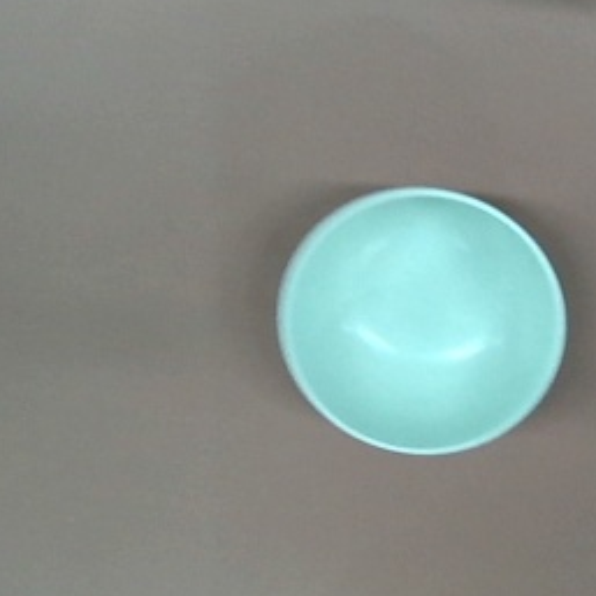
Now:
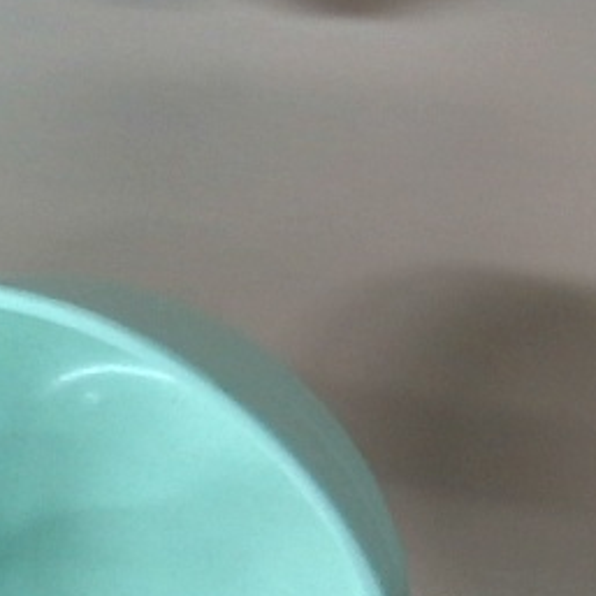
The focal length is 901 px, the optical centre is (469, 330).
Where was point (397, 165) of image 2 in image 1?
[180, 80]
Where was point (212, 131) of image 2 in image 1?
[59, 61]
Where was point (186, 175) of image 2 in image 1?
[41, 89]
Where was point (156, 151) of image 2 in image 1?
[19, 75]
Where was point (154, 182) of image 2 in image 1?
[17, 94]
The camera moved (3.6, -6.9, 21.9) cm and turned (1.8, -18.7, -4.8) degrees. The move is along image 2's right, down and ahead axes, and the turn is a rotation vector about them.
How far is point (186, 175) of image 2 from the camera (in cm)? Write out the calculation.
In image 1: (41, 89)
Lens distortion: small
Corrected for the turn = (41, 89) rotated by (-1.8, 18.7, 4.8) degrees = (382, 119)
Parallax in x = 382 - 186 = 196 px
Pixels from centre = 382 - 469 = -87 px
Depth = (focal length × move right - pixels from centre × move ahead) / parallax = (901 × 3.6 - (-87) × 21.9) / 196 = (3243.6 - (-1905.3)) / 196 = 5148.9 / 196 = 26.3 cm
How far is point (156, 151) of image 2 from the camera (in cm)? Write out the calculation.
In image 1: (19, 75)
Lens distortion: small
Corrected for the turn = (19, 75) rotated by (-1.8, 18.7, 4.8) degrees = (365, 106)
Parallax in x = 365 - 156 = 209 px
Pixels from centre = 365 - 469 = -104 px
Depth = (focal length × move right - pixels from centre × move ahead) / parallax = (901 × 3.6 - (-104) × 21.9) / 209 = (3243.6 - (-2277.6)) / 209 = 5521.2 / 209 = 26.4 cm
